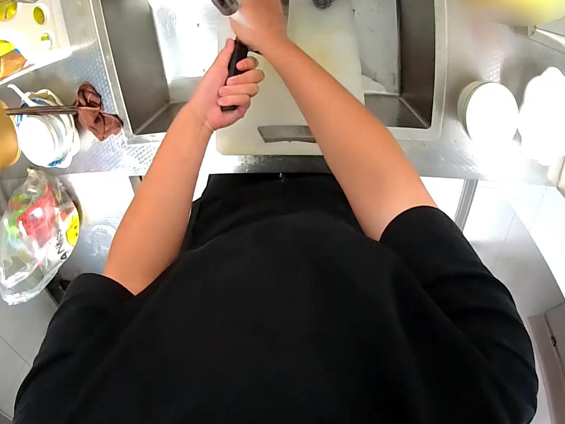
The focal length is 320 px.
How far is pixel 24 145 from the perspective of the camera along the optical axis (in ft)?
1.820

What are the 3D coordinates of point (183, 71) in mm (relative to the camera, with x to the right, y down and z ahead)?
(-233, -351, 702)

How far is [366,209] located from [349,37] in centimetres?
41.3

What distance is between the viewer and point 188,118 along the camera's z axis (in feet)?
1.408

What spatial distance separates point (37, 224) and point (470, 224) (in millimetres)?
13101

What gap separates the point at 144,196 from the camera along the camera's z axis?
0.402 metres

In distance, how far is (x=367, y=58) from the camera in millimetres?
714

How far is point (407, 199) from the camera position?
0.324 meters

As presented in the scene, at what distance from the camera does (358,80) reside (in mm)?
570

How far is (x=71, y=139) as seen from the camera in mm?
604

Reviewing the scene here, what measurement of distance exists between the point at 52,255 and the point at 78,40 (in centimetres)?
57.5

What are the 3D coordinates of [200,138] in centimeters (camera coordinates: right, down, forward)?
(-11.8, -10.8, 44.2)

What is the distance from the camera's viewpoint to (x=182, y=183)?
41.7 cm

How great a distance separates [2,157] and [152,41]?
530mm

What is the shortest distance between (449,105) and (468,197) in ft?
3.681

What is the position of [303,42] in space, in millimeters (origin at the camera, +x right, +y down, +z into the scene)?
(55, -338, 571)

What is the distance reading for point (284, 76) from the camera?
43.4 cm

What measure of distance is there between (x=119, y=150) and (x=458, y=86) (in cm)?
75.1
